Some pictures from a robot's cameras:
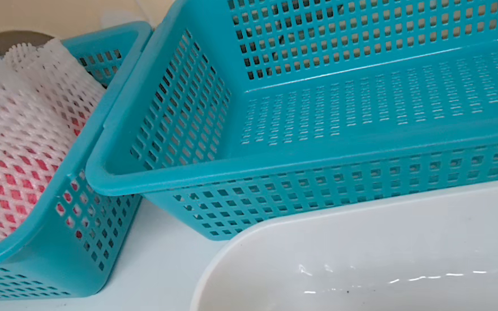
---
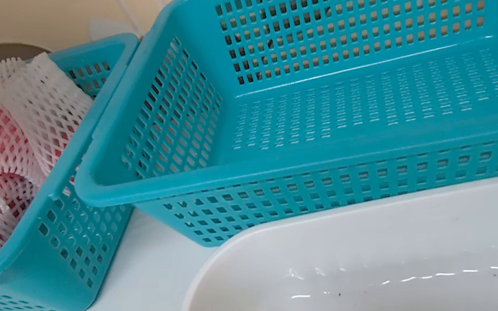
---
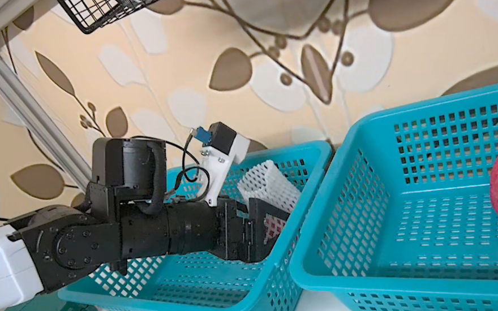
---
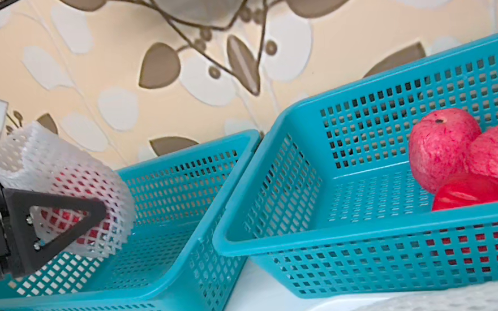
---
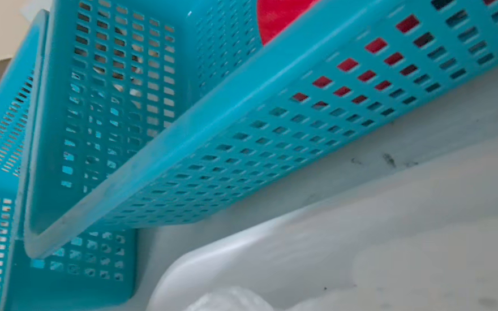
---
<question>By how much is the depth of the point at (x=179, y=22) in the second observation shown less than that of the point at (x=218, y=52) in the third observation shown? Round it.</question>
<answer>0.14 m</answer>
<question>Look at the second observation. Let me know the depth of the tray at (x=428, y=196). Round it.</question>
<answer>roughly 0.20 m</answer>
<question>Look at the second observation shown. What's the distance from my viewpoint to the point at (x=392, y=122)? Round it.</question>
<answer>roughly 0.34 m</answer>
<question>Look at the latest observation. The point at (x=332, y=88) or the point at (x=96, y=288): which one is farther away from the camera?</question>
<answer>the point at (x=96, y=288)</answer>
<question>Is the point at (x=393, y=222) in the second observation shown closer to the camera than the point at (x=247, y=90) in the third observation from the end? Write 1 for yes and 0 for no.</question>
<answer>1</answer>
